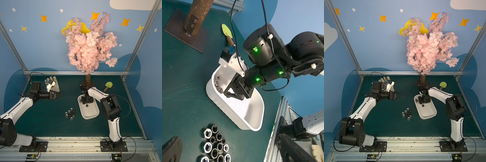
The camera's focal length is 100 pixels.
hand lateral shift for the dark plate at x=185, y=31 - 162 millimeters to the left
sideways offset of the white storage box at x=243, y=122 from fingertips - 41 millimeters to the right
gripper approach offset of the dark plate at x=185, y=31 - 328 millimeters
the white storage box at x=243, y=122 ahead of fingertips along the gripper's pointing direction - 161 millimeters
